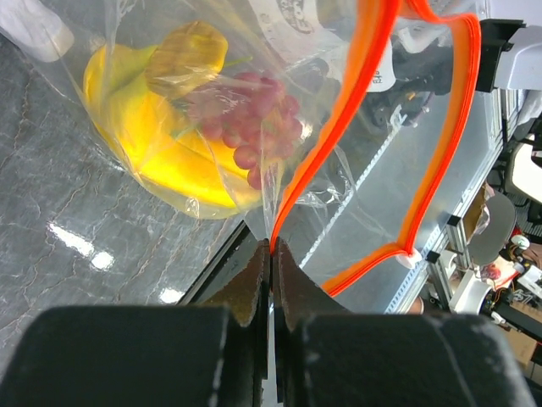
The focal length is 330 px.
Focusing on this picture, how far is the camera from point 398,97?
52.9 cm

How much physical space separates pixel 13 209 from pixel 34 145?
0.051m

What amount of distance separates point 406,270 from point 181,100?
2.166 feet

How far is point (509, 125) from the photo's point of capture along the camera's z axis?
3.074ft

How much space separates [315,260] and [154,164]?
1.055 ft

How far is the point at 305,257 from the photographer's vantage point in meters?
0.493

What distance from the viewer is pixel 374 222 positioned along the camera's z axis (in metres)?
0.596

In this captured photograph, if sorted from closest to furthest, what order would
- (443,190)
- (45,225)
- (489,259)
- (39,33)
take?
1. (39,33)
2. (45,225)
3. (443,190)
4. (489,259)

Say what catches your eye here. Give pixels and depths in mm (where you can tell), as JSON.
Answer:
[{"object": "zipper", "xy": [373, 50]}, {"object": "grapes", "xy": [254, 119]}, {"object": "banana", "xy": [161, 144], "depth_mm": 253}]

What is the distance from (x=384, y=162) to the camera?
56.4 centimetres

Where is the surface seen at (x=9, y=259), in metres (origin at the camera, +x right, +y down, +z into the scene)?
(-0.207, 0.042, 0.255)

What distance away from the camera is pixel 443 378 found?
0.097ft

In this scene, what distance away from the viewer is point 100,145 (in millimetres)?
275

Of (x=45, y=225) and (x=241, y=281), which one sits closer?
(x=241, y=281)

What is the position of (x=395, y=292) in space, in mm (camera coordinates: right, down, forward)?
(267, 195, 741)

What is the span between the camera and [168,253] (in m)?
0.346

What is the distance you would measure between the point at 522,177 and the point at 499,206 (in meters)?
1.547

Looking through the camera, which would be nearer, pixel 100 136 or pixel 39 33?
pixel 39 33
